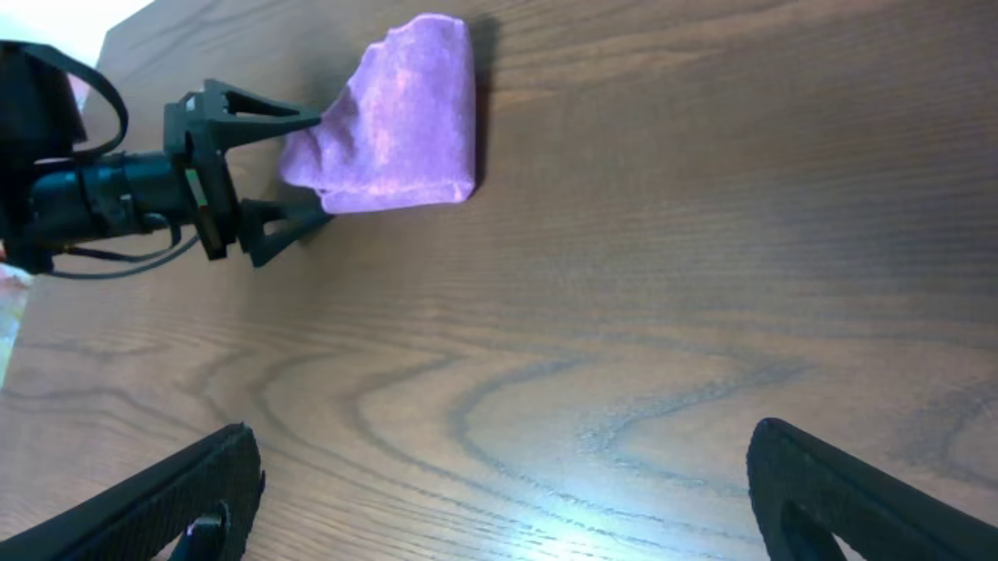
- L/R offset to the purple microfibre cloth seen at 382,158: 8.3 cm left
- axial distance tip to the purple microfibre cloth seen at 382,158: 29.7 cm
